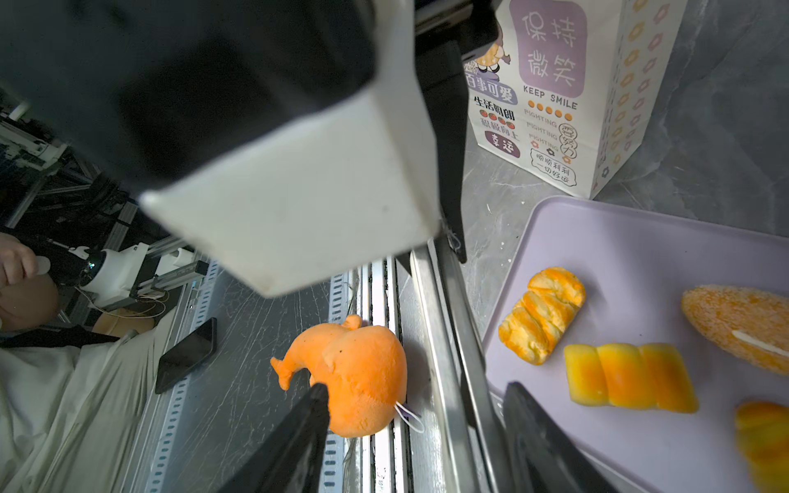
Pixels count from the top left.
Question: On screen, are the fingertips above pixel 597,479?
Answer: yes

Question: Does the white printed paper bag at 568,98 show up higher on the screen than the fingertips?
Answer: yes

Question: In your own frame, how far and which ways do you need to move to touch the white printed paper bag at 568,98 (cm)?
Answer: 15.7 right; 7.9 up; 24.1 forward

